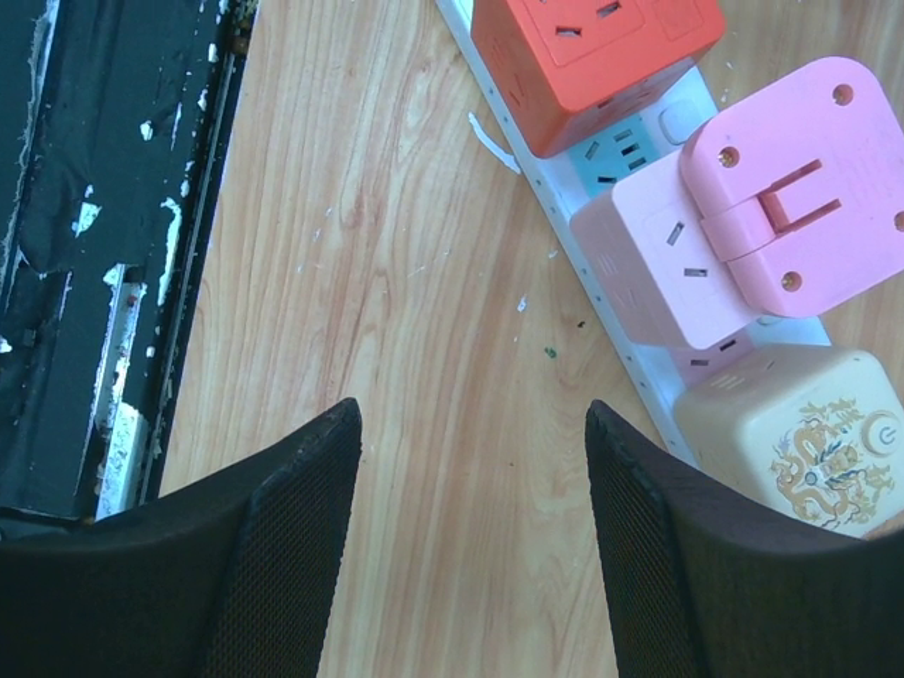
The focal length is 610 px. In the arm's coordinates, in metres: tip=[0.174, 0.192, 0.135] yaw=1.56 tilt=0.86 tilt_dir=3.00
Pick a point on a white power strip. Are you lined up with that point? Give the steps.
White power strip: pixel (565, 187)
Spot straight below the gripper: (442, 374)
Offset right in the picture ~ 0.047 m
Offset up in the picture ~ 0.077 m
Picture right, in the arm's axes = (cos(yaw), sin(yaw)) = (cos(1.56), sin(1.56)) = (0.011, 1.000)
Picture up, in the arm's axes = (-sin(yaw), cos(yaw)) = (-1.000, 0.011)
Move = offset right * picture right + offset up * picture up = 0.047 * (0.011, 1.000) + 0.077 * (-1.000, 0.011) = (-0.076, 0.048) m
New position = tip + move = (0.174, 0.192) + (-0.076, 0.048) = (0.098, 0.240) m
Length of the move = sqrt((-0.076)**2 + 0.048**2) = 0.090 m
Lined up (within 0.02 m)? 0.090 >= 0.02, so no
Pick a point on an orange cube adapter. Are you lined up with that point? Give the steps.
Orange cube adapter: pixel (586, 57)
Spot straight below the gripper: (442, 374)
Offset right in the picture ~ 0.039 m
Offset up in the picture ~ 0.102 m
Picture right, in the arm's axes = (cos(yaw), sin(yaw)) = (cos(1.56), sin(1.56)) = (0.011, 1.000)
Picture up, in the arm's axes = (-sin(yaw), cos(yaw)) = (-1.000, 0.011)
Move = offset right * picture right + offset up * picture up = 0.039 * (0.011, 1.000) + 0.102 * (-1.000, 0.011) = (-0.102, 0.040) m
New position = tip + move = (0.174, 0.192) + (-0.102, 0.040) = (0.072, 0.232) m
Length of the move = sqrt((-0.102)**2 + 0.040**2) = 0.110 m
Lined up (within 0.02 m)? 0.110 >= 0.02, so no
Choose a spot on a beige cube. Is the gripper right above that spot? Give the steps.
Beige cube: pixel (794, 424)
Spot straight below the gripper: (442, 374)
Offset right in the picture ~ 0.107 m
Offset up in the picture ~ -0.010 m
Picture right, in the arm's axes = (cos(yaw), sin(yaw)) = (cos(1.56), sin(1.56)) = (0.011, 1.000)
Picture up, in the arm's axes = (-sin(yaw), cos(yaw)) = (-1.000, 0.011)
Move = offset right * picture right + offset up * picture up = 0.107 * (0.011, 1.000) + (-0.010) * (-1.000, 0.011) = (0.011, 0.107) m
New position = tip + move = (0.174, 0.192) + (0.011, 0.107) = (0.185, 0.299) m
Length of the move = sqrt(0.011**2 + 0.107**2) = 0.108 m
Lined up (within 0.02 m)? 0.108 >= 0.02, so no
